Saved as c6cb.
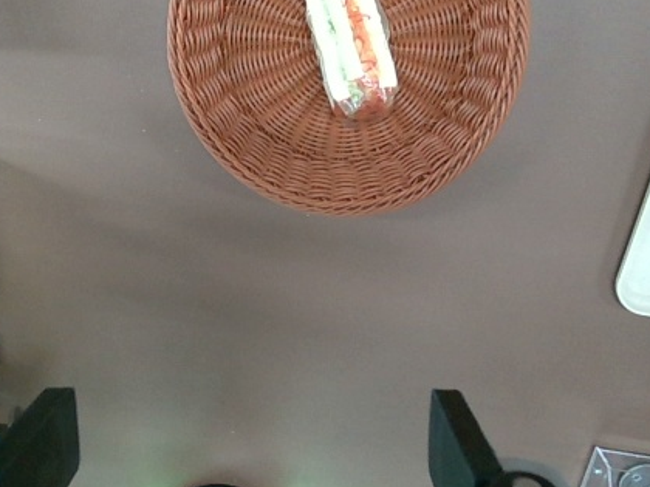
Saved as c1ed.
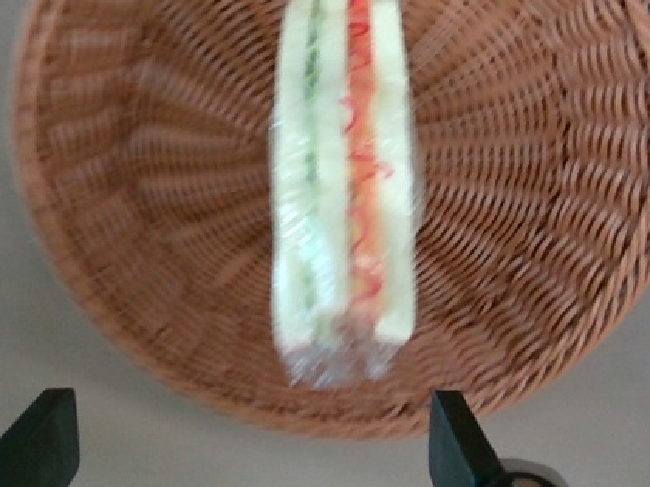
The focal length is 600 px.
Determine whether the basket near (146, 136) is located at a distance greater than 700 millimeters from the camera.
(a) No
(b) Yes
(a)
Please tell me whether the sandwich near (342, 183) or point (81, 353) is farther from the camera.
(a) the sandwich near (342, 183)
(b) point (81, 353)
(b)
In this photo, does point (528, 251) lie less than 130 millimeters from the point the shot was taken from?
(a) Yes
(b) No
(b)
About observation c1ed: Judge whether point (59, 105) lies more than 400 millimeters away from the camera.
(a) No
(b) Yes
(a)
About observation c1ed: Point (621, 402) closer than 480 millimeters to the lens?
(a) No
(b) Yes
(b)
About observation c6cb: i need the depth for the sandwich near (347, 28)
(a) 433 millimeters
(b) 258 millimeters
(a)
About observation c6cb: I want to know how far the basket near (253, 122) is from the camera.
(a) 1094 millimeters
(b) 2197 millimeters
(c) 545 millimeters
(c)
